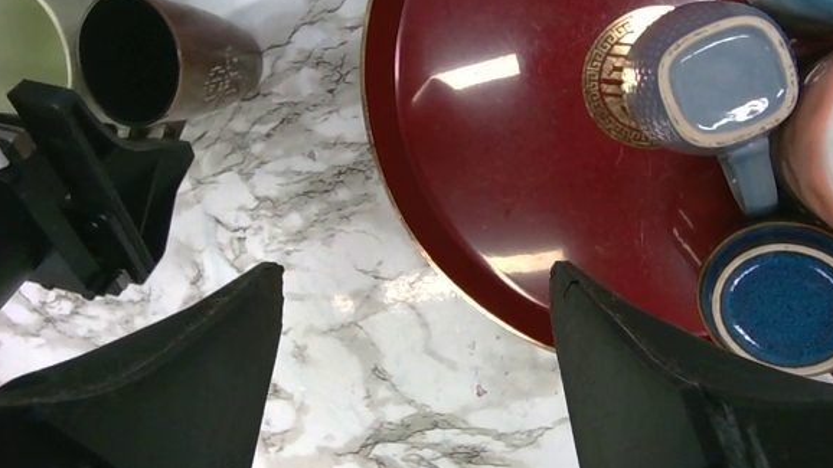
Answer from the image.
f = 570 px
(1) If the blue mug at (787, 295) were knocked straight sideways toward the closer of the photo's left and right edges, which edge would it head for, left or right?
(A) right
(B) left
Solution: A
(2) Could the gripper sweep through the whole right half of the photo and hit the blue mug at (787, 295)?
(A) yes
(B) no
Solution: A
